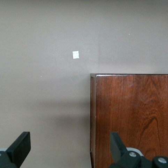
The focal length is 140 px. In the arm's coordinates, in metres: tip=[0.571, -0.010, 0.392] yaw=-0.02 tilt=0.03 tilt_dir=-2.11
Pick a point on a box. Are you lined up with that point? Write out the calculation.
Box: pixel (141, 119)
Going straight down, the gripper lands at: (78, 89)
Offset right in the picture ≈ 0.171 m
Offset up in the picture ≈ -0.053 m
Picture right, in the arm's axes = (cos(yaw), sin(yaw)) = (cos(-0.02), sin(-0.02)) = (1.000, -0.020)
Picture up, in the arm's axes = (-sin(yaw), cos(yaw)) = (0.020, 1.000)
Move = offset right · picture right + offset up · picture up = 0.171 · (1.000, -0.020) + (-0.053) · (0.020, 1.000) = (0.170, -0.056) m
Goal = tip + move = (0.571, -0.010) + (0.170, -0.056) = (0.741, -0.066) m
Length of the move = √(0.170² + (-0.056)²) = 0.179 m
Lined up (within 0.02 m)? 0.179 ≥ 0.02, so no
